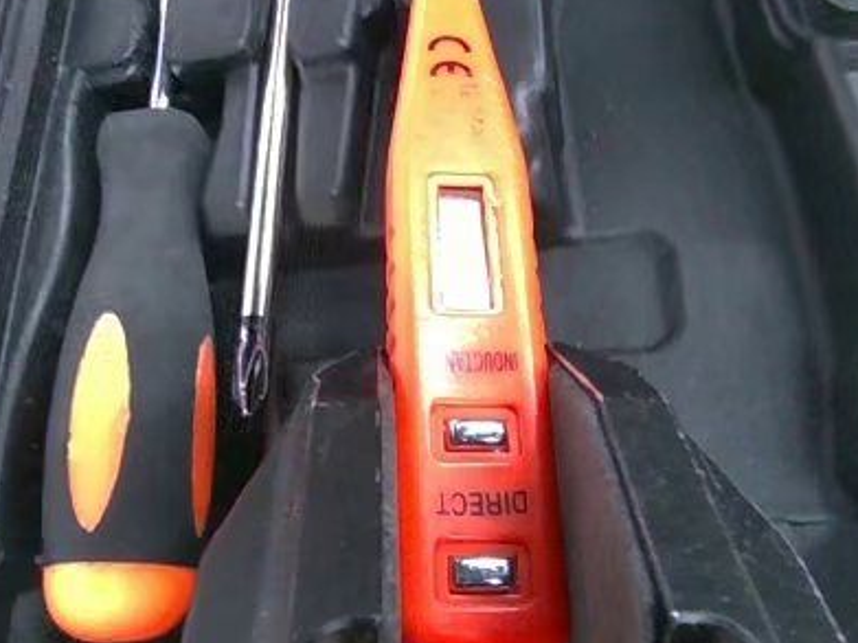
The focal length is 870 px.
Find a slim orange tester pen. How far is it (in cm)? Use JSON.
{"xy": [470, 330], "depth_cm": 9.3}
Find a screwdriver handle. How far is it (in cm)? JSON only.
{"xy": [132, 437], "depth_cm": 12.2}
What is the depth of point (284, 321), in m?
0.142
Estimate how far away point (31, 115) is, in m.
0.144
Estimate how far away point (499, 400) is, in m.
0.089
